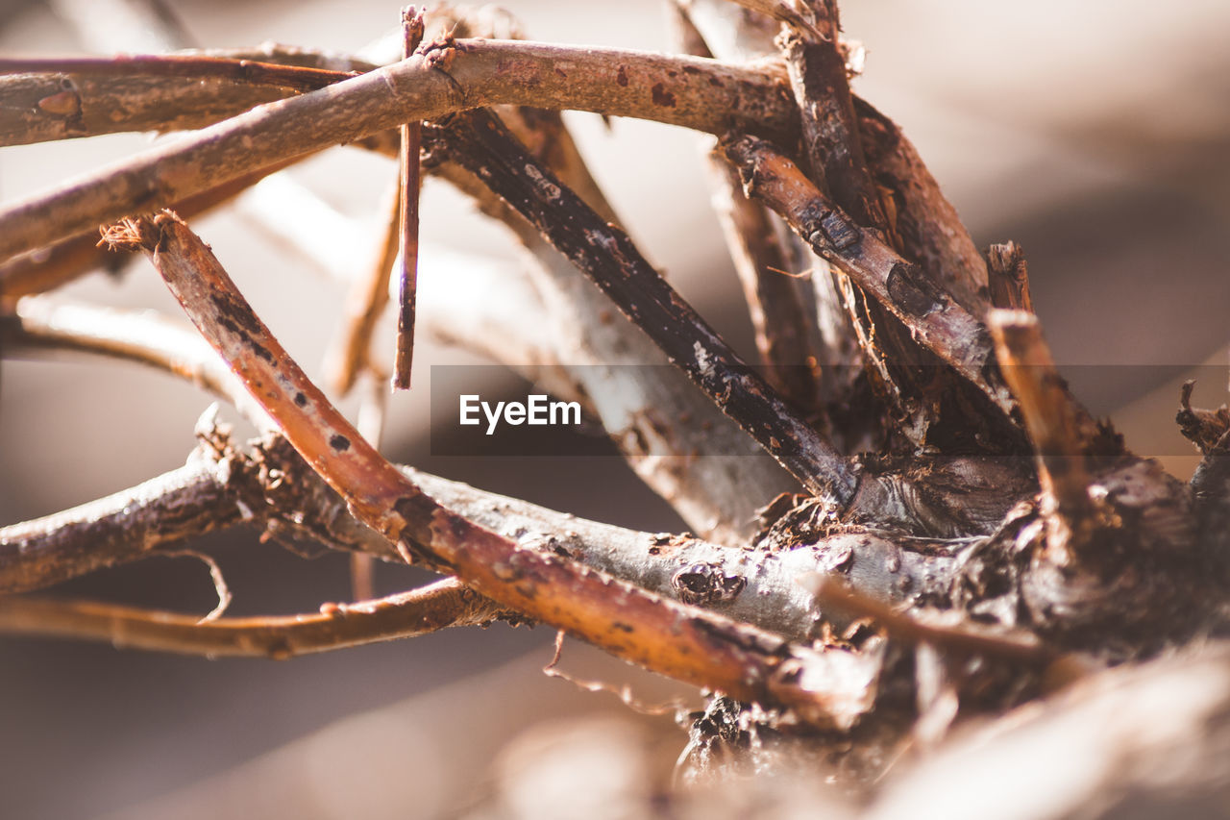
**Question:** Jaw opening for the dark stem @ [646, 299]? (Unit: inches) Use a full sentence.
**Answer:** The true width of the dark stem @ [646, 299] is 0.2 in.

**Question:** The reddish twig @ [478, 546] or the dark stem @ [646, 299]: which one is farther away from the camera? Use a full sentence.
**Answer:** In this photo, of the reddish twig @ [478, 546] and the dark stem @ [646, 299], the more distant one is the dark stem.

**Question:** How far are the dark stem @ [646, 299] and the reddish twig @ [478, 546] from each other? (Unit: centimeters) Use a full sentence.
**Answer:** In the real scene, the dark stem @ [646, 299] and the reddish twig @ [478, 546] are separated by 3.4 cm, point to point.

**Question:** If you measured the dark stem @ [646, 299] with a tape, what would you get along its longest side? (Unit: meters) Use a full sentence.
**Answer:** In real life, the dark stem @ [646, 299] is about 0.056 m long.

